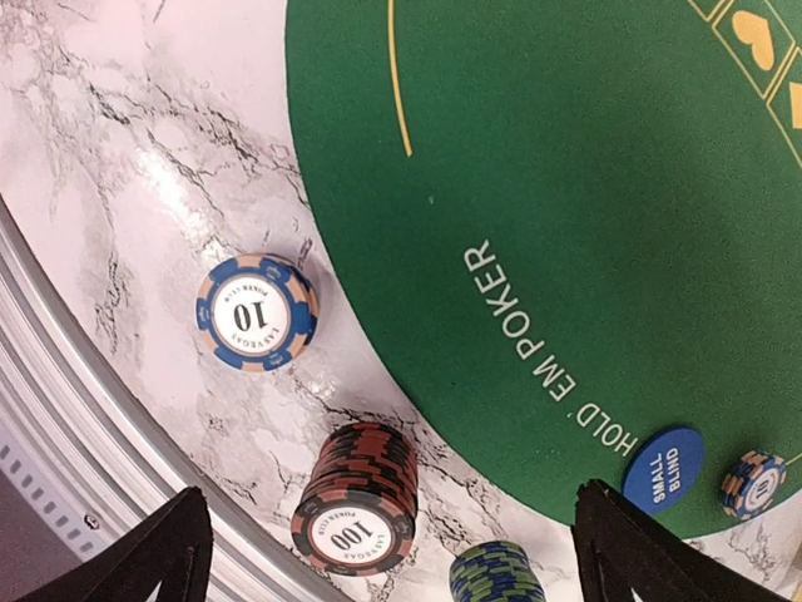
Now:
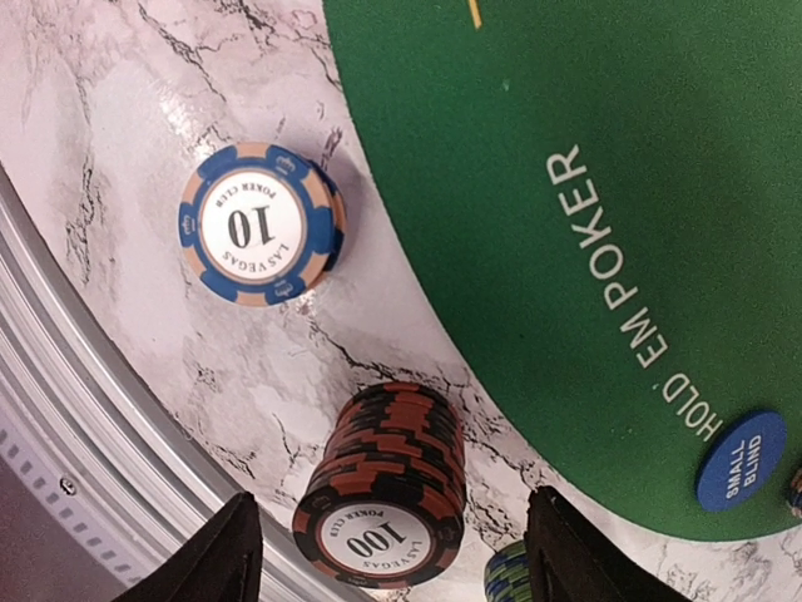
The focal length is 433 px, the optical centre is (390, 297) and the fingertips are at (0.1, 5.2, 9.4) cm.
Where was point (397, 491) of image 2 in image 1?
[363, 497]
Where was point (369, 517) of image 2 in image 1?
[345, 517]
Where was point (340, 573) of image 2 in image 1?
[327, 565]
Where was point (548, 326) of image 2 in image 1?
[473, 375]
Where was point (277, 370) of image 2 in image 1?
[272, 417]
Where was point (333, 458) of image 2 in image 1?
[318, 477]
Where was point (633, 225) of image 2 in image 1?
[536, 295]
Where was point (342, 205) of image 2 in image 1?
[315, 296]
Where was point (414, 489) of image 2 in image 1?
[374, 496]
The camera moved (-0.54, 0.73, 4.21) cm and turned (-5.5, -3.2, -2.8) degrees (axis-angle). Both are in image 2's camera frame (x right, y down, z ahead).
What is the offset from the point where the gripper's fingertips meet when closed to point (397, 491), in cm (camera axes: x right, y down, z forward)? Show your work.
Same point in image 1: (363, 497)
Lens distortion: too large to triangulate
Depth ≈ 8.4 cm
Right of the camera ≈ 0.2 cm
Down from the camera ≈ 4.0 cm
From the fingertips = (right, down, depth) - fingertips = (0.2, 4.0, 8.4) - (0.1, 5.2, 9.4) = (0.1, -1.2, -1.0) cm
Between the fingers? maybe
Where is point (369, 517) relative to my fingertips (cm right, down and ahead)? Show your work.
Same point in image 1: (345, 517)
Lens distortion: too large to triangulate
Depth ≈ 8.6 cm
Right of the camera ≈ -0.5 cm
Down from the camera ≈ 4.8 cm
From the fingertips = (right, down, depth) - fingertips = (-0.5, 4.8, 8.6) - (0.1, 5.2, 9.4) = (-0.6, -0.4, -0.8) cm
Between the fingers? yes
